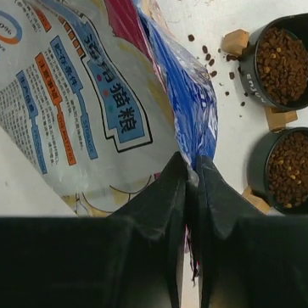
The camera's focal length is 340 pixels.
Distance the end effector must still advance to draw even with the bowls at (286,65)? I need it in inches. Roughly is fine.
10
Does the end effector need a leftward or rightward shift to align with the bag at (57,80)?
left
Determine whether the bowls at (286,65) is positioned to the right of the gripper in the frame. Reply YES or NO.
YES
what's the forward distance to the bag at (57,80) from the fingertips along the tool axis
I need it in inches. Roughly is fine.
2
